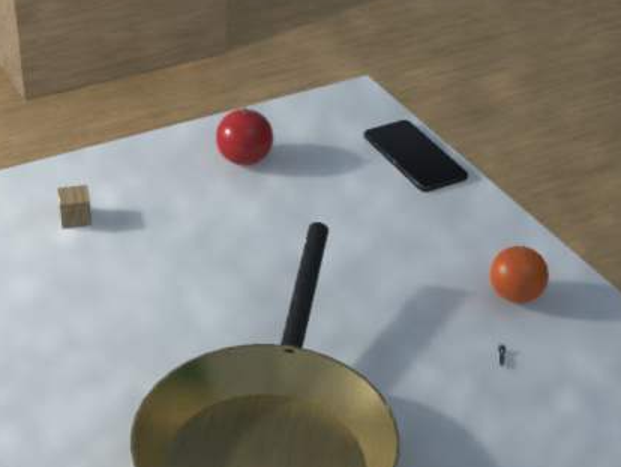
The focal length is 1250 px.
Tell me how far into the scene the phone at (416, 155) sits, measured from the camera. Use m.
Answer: 1.56 meters
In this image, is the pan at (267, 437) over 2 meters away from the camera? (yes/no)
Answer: no
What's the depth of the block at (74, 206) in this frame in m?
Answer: 1.41 meters
